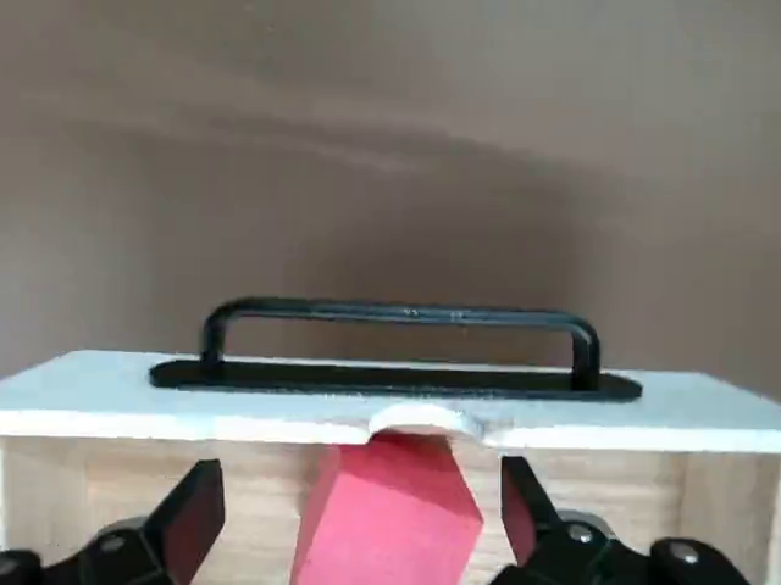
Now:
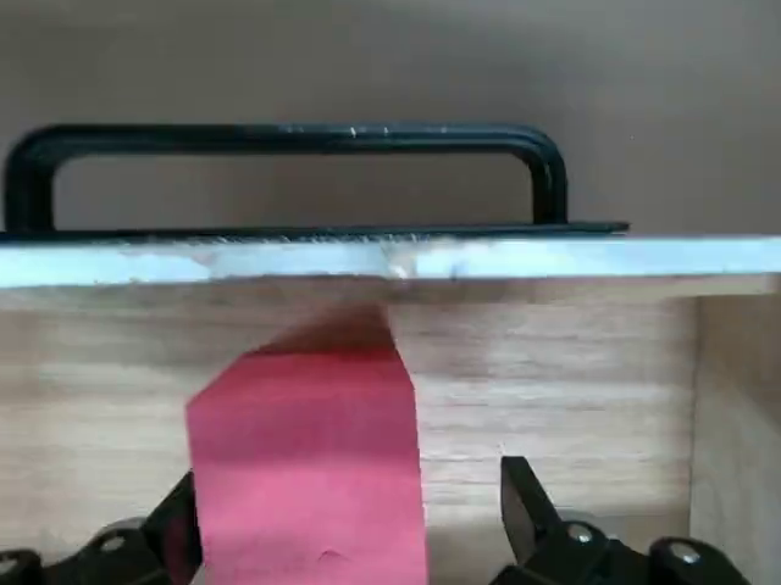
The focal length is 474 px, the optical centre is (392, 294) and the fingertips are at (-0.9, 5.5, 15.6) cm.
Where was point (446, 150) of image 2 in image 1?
[520, 326]
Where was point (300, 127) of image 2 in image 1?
[415, 311]
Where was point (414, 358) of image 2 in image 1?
[466, 457]
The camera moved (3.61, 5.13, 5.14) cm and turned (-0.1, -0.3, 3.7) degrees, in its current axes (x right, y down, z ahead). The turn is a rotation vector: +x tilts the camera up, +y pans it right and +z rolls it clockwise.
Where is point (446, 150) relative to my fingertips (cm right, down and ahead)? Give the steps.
In image 1: (520, 326)
Lens distortion: small
Corrected for the turn = (520, 326) rotated by (0.1, 0.3, -3.7) degrees = (524, 317)
Shift in y = 317 - 150 = 167 px
Pixels from centre = 317 - 294 = 23 px
Depth = (focal length · move down - pixels from centre · move ahead) / shift = (474 · 5.13 - 23 · 5.14) / 167 = (2431.62 - 118.22) / 167 = 2313.4 / 167 = 13.9 cm
Right of the camera = (x - centre x) · depth / focal length = (446 - 392) · 13.9 / 474 = 1.6 cm
Down from the camera = (y - centre y) · depth / focal length = (150 - 294) · 13.9 / 474 = -4.2 cm
From the fingertips = (right, down, depth) - fingertips = (1.6, -4.2, 13.9) - (-0.9, 5.5, 15.6) = (2.5, -9.7, -1.7) cm
Is that point where the fingertips would close? no
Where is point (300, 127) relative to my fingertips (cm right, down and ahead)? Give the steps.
In image 1: (415, 311)
Lens distortion: small
Corrected for the turn = (415, 311) rotated by (0.1, 0.3, -3.7) degrees = (419, 309)
Shift in y = 309 - 127 = 182 px
Pixels from centre = 309 - 294 = 15 px
Depth = (focal length · move down - pixels from centre · move ahead) / shift = (474 · 5.13 - 15 · 5.14) / 182 = (2431.62 - 77.1) / 182 = 2354.52 / 182 = 12.9 cm
Right of the camera = (x - centre x) · depth / focal length = (300 - 392) · 12.9 / 474 = -2.5 cm
Down from the camera = (y - centre y) · depth / focal length = (127 - 294) · 12.9 / 474 = -4.5 cm
From the fingertips = (right, down, depth) - fingertips = (-2.5, -4.5, 12.9) - (-0.9, 5.5, 15.6) = (-1.6, -10.0, -2.7) cm
Is that point where the fingertips would close? no
